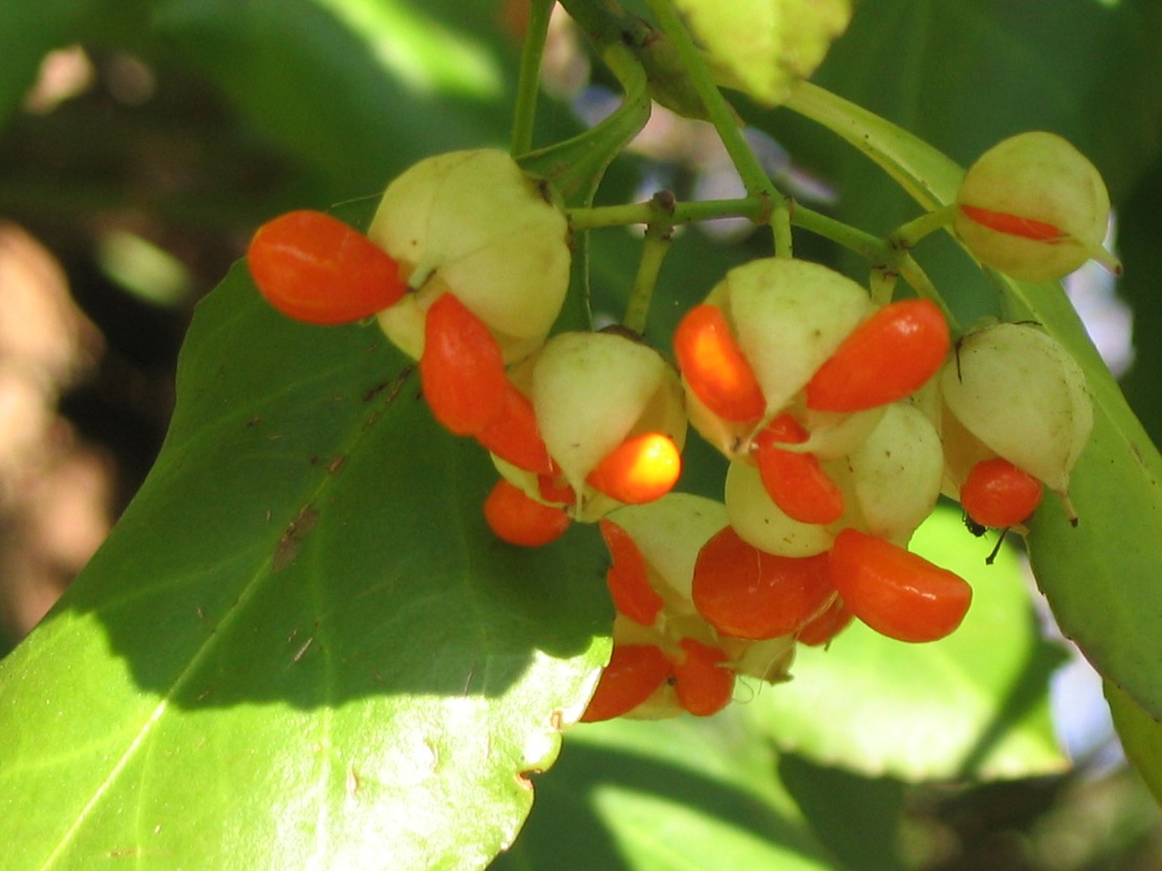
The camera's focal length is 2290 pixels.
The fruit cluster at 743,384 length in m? 0.039
